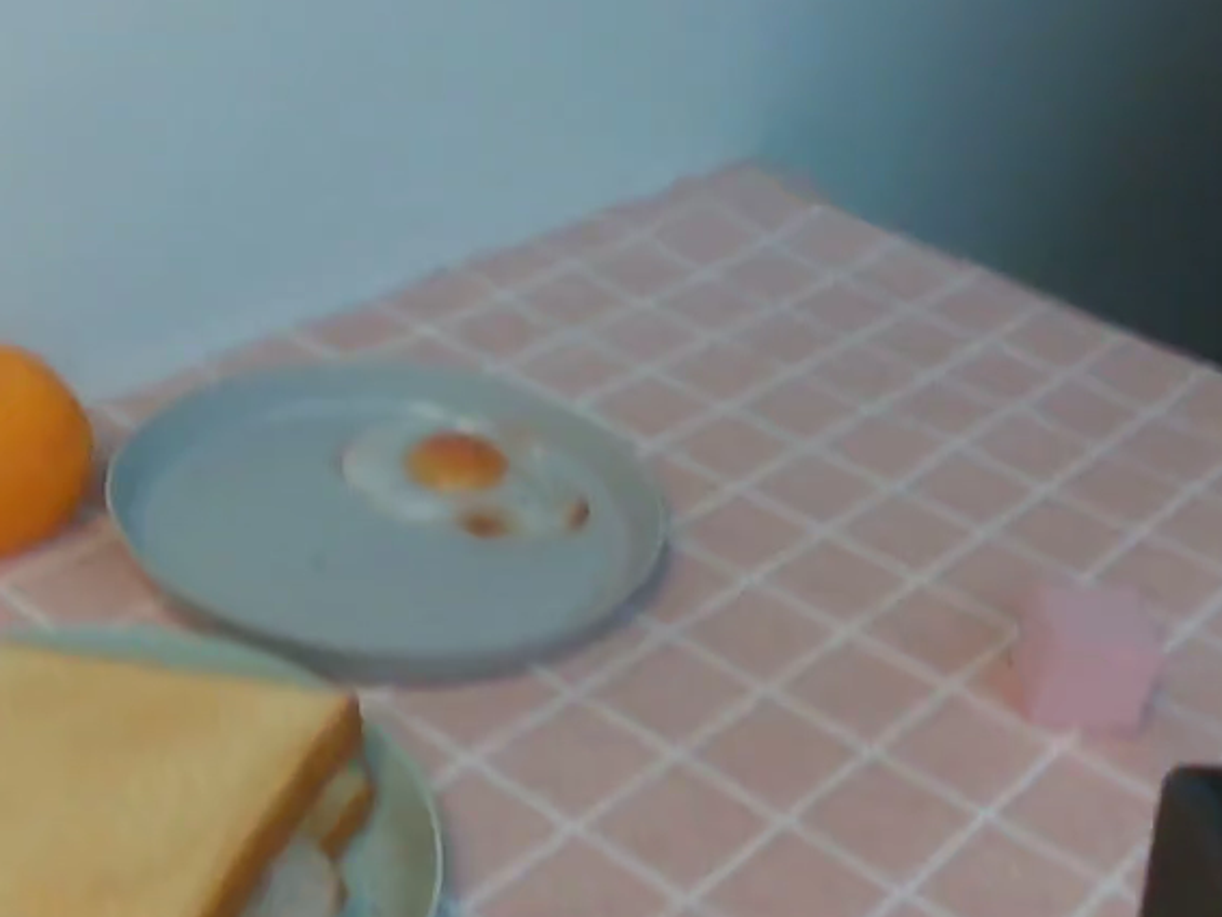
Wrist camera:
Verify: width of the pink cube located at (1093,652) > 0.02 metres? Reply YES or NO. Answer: YES
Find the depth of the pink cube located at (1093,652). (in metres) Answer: approximately 0.600 metres
